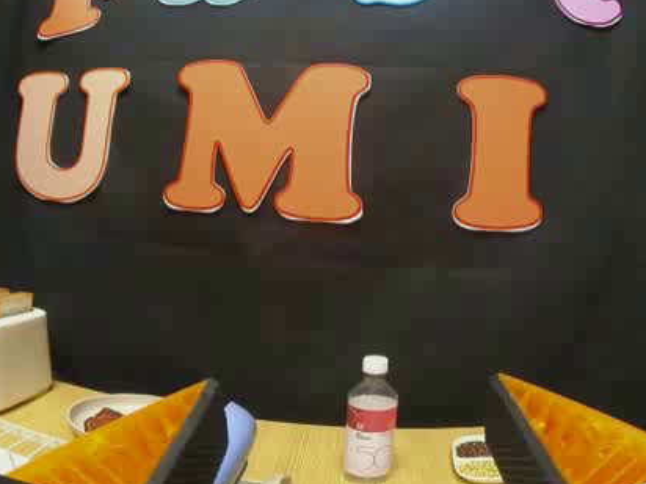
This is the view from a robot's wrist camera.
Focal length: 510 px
real distance point (231, 393) to the small dish near (475, 458): 418 mm.
real distance point (331, 301) to point (339, 46): 477 mm.
real distance point (609, 348) to point (132, 386): 806 mm.
